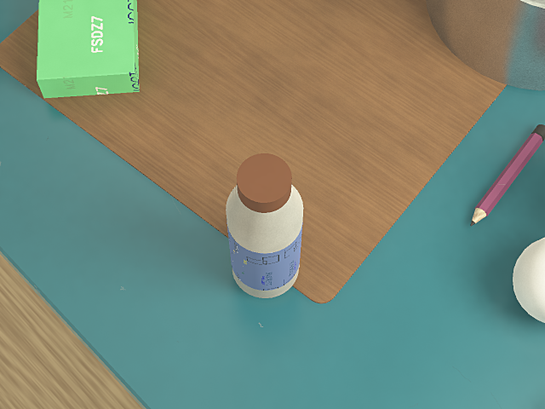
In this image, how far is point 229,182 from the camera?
64.7 centimetres

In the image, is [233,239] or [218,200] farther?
[218,200]

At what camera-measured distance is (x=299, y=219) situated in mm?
533

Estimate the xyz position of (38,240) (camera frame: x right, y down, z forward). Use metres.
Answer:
(-0.159, 0.025, 0.631)

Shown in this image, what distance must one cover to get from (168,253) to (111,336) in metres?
0.067

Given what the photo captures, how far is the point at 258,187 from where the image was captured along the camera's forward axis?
1.640ft

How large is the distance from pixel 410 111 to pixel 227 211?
0.200m

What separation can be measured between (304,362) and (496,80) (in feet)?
0.838

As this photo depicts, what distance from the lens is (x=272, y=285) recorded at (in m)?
0.590

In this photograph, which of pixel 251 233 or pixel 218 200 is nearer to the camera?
pixel 251 233

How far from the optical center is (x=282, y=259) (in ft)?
1.825

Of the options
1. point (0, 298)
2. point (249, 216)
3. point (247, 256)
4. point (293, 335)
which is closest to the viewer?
point (249, 216)

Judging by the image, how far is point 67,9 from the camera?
2.225 feet

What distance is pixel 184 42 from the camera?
2.288 ft

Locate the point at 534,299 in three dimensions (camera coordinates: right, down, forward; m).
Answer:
(0.161, 0.058, 0.572)

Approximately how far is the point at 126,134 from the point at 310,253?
0.159 m

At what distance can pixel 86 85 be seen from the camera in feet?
2.182
